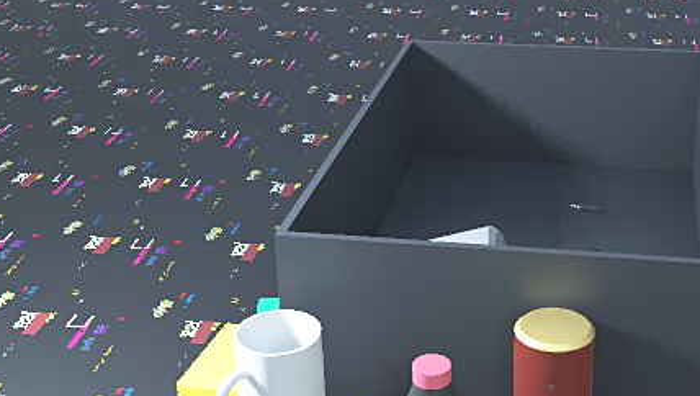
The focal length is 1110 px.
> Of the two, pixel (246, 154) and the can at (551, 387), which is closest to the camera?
can at (551, 387)
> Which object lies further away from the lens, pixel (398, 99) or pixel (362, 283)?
pixel (398, 99)
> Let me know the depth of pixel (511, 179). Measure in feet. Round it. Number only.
5
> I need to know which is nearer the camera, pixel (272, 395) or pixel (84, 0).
pixel (272, 395)
